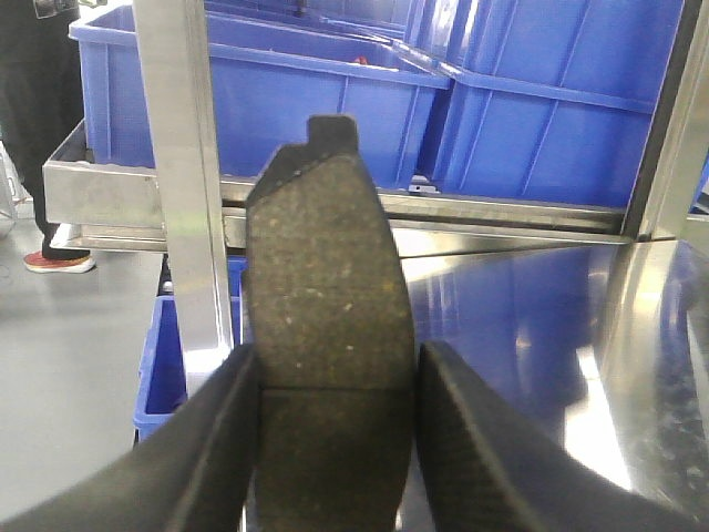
Hey, which is nearer the camera, point (x=567, y=234) or point (x=131, y=444)? Reply in plain English. Answer: The nearer one is point (x=567, y=234).
What distance is point (x=158, y=19) from the camera at? Reply in plain English. Answer: 20.3 inches from the camera.
depth of point (x=468, y=67)
Reply in plain English. Answer: That's 28.6 inches.
How much farther than point (x=336, y=381) is point (x=564, y=447) from the camera? Reply in plain English. Answer: That's about 12.1 inches.
What distance is point (x=226, y=340) from the camera at? Reply in plain English. Answer: It's roughly 27.0 inches from the lens.
Report the point-to-point distance between point (x=468, y=67) and point (x=564, y=447). Reply in plain English. Answer: Best guess: 19.5 inches.
How far is point (x=226, y=340) to point (x=336, y=381)? Reply in plain English. Answer: Approximately 23.5 inches.
